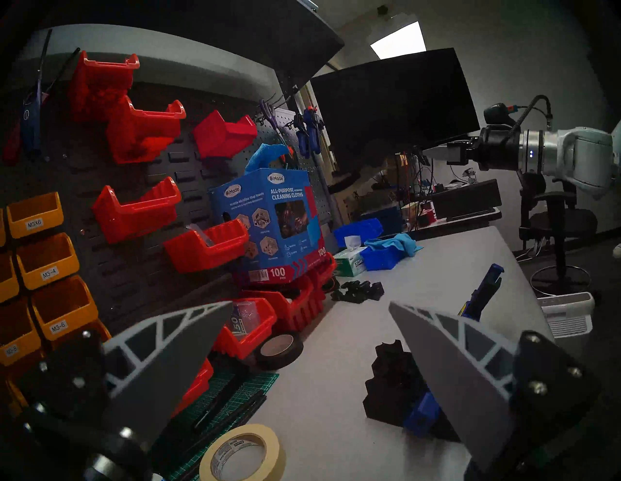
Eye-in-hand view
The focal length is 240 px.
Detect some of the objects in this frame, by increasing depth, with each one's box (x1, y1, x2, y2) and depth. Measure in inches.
beige masking tape roll: [199, 424, 286, 481]; 9.1 in
green cutting mat: [150, 370, 279, 481]; 11.5 in
red plastic bin: [171, 359, 214, 417]; 12.2 in
red plastic bin: [91, 177, 181, 244]; 13.3 in
red plastic bin: [106, 96, 186, 164]; 13.8 in
red plastic bin: [212, 297, 277, 360]; 15.4 in
red plastic bin: [163, 219, 249, 273]; 16.9 in
black tape roll: [254, 331, 303, 370]; 19.5 in
red plastic bin: [193, 110, 258, 158]; 21.4 in
red plastic bin: [242, 274, 321, 333]; 23.0 in
blue plastic bin: [360, 246, 407, 271]; 31.7 in
black computer monitor: [311, 48, 480, 172]; 32.4 in
blue plastic bin: [333, 218, 383, 247]; 36.6 in

